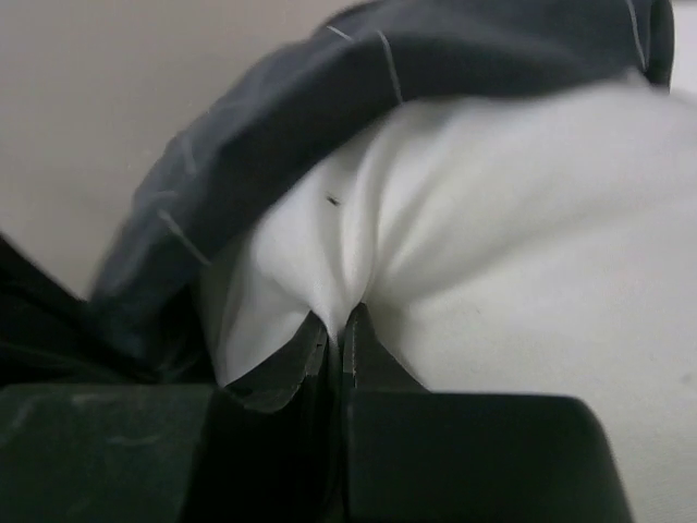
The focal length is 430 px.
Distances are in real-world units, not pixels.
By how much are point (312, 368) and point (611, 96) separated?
17.4cm

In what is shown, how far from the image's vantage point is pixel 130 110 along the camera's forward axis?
22.83 inches

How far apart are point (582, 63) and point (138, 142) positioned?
0.59 m

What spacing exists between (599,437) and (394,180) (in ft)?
0.45

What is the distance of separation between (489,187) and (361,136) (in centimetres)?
5.5

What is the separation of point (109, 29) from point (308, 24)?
0.27 m

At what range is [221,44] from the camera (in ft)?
1.98

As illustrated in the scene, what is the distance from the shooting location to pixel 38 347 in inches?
5.43

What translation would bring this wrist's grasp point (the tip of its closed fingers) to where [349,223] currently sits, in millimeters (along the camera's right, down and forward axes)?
(3, -31, 4)

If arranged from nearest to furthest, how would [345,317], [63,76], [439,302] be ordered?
[345,317], [439,302], [63,76]

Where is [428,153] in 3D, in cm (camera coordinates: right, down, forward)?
(2.8, -4.1, 16.7)

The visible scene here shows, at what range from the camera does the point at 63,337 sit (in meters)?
0.14

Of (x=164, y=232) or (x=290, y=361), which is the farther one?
(x=164, y=232)

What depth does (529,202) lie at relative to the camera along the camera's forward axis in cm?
16.0

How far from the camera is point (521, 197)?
0.16m

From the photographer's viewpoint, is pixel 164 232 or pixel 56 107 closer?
pixel 164 232

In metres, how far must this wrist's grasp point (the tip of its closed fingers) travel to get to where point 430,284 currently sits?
0.04

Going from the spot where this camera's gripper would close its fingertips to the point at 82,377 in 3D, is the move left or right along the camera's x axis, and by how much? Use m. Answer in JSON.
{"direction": "left", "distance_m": 0.092}

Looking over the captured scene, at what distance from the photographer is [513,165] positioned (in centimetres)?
16.4

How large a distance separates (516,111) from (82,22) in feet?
1.88

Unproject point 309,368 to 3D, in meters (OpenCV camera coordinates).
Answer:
(-0.010, 0.023, 0.090)

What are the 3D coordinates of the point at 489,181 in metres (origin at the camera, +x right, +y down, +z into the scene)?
(0.050, -0.029, 0.162)

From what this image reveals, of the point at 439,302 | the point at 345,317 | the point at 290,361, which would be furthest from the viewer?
the point at 439,302

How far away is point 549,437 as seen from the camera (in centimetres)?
3.2

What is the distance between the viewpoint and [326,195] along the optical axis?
6.28 inches

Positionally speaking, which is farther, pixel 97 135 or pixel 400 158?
pixel 97 135

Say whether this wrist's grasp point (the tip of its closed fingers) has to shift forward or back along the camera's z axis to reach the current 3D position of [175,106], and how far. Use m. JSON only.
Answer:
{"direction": "forward", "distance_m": 0.457}
